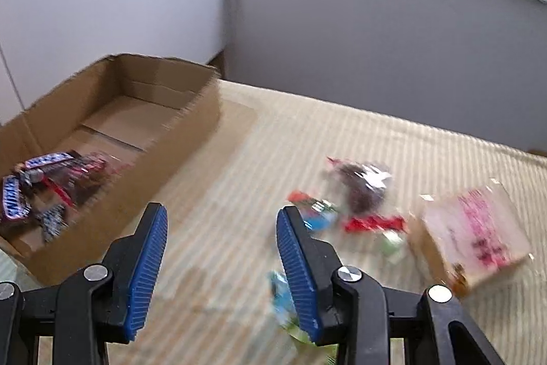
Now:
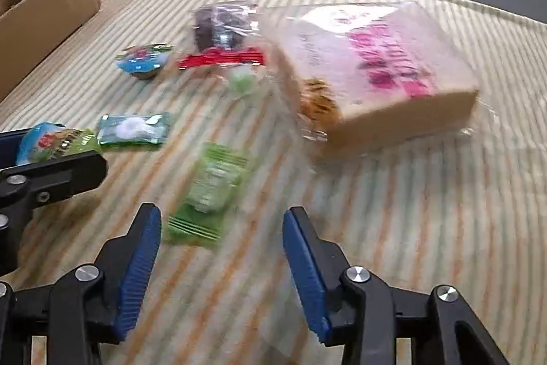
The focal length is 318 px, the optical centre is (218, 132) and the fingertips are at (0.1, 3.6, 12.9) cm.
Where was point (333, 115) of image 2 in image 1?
[464, 287]
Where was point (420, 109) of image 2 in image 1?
[500, 274]
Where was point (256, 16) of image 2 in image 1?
[386, 177]
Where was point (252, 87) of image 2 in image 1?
[398, 250]
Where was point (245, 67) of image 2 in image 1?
[393, 233]
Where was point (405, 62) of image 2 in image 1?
[496, 242]
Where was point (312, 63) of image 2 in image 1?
[448, 244]
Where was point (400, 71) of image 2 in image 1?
[494, 250]
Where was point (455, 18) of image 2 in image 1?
[510, 173]
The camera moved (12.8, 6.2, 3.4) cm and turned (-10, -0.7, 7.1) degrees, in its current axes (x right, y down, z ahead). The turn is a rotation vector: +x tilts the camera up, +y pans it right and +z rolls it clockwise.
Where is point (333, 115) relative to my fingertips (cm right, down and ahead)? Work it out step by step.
Same point in image 1: (464, 287)
Lens distortion: too large to triangulate
Depth ~ 12.0 cm
Right of the camera ~ 4.6 cm
Down from the camera ~ -0.7 cm
From the fingertips = (right, down, depth) - fingertips = (4.6, -0.7, 12.0) - (0.1, 3.6, 12.9) = (4.5, -4.3, -0.9) cm
If I closed now, would that point be between the fingertips? no
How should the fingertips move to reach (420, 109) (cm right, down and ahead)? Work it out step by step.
Same point in image 1: (500, 274)
Lens distortion: too large to triangulate
Depth ~ 12.2 cm
Right of the camera ~ 9.1 cm
Down from the camera ~ -1.0 cm
From the fingertips = (right, down, depth) - fingertips = (9.1, -1.0, 12.2) - (0.1, 3.6, 12.9) = (9.0, -4.6, -0.7) cm
If I closed now, would that point be between the fingertips? no
